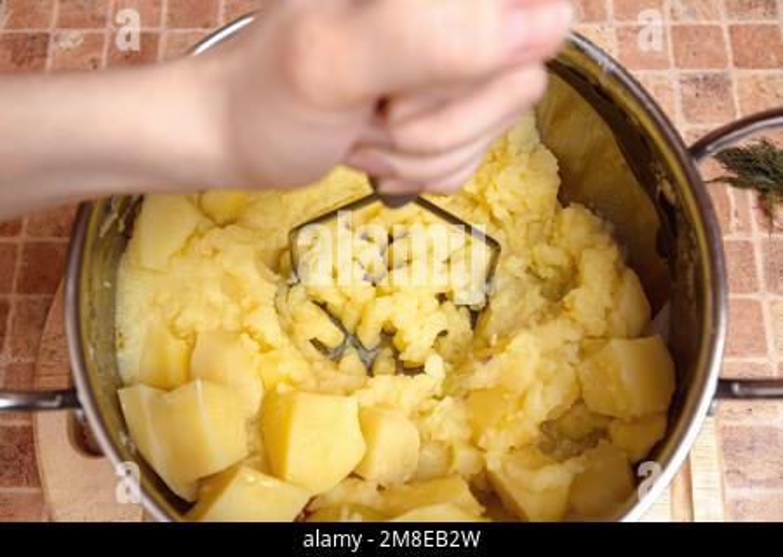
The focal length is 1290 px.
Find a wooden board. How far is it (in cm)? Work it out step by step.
Position in the image: (98, 477)
Edge pixels: (35, 441), (719, 493)
Size in pixels = √((719 − 35)² + (493 − 441)²) = 686 px
True size ≈ 24.5 cm
Distance = focal length × true size ÷ size in pixels = 1290 × 24.5 ÷ 686 = 46.1 cm
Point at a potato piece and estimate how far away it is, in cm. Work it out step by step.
Position in the image: (187, 429)
Edge pixels: (124, 413), (246, 444)
Size in pixels = √((246 − 124)² + (444 − 413)²) = 126 px
True size ≈ 4.3 cm
Distance = focal length × true size ÷ size in pixels = 1290 × 4.3 ÷ 126 = 44.0 cm
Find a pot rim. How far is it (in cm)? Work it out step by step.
Position in the image: (702, 234)
Edge pixels: (65, 317), (722, 255)
Size in pixels = √((722 − 65)² + (317 − 255)²) = 660 px
True size ≈ 21.8 cm
Distance = focal length × true size ÷ size in pixels = 1290 × 21.8 ÷ 660 = 42.6 cm
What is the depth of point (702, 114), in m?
0.53
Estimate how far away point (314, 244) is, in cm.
49.1
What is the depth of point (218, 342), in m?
0.46
